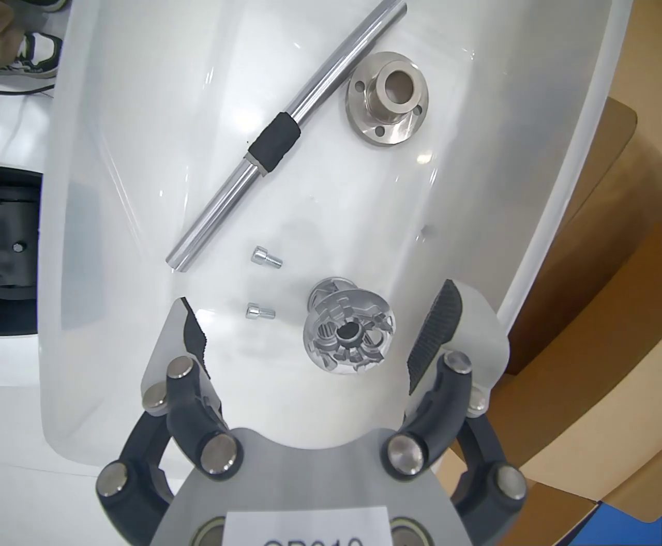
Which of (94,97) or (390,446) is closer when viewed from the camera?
(390,446)

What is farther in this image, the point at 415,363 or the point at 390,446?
the point at 415,363

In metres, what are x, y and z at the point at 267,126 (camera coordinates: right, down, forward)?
(-0.037, -0.094, 0.161)

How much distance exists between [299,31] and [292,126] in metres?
0.068

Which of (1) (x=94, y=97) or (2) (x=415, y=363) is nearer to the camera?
(2) (x=415, y=363)

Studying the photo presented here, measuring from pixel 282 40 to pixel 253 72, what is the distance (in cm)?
2.9

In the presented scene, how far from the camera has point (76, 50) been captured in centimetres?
14.8

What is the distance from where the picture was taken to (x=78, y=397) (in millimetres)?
204

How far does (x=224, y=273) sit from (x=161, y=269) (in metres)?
0.046

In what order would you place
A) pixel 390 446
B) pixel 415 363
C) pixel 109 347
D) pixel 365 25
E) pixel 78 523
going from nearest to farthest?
pixel 390 446
pixel 415 363
pixel 365 25
pixel 109 347
pixel 78 523

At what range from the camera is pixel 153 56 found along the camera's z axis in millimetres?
154

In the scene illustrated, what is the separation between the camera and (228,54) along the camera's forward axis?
0.519 feet

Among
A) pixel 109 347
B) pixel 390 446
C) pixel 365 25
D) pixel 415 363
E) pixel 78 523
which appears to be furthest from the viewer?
pixel 78 523

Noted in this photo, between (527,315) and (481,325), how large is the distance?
0.141 meters

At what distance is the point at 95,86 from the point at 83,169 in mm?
58

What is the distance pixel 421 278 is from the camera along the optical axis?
199mm

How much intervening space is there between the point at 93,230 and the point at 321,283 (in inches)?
6.83

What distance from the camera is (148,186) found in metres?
0.173

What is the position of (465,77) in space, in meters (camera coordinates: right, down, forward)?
(0.107, -0.143, 0.174)

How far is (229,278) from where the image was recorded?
194 millimetres

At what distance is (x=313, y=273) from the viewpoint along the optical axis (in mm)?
201

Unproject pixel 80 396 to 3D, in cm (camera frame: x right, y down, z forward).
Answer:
(-21.0, 11.0, 20.4)

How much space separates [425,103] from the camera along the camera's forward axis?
16.8cm
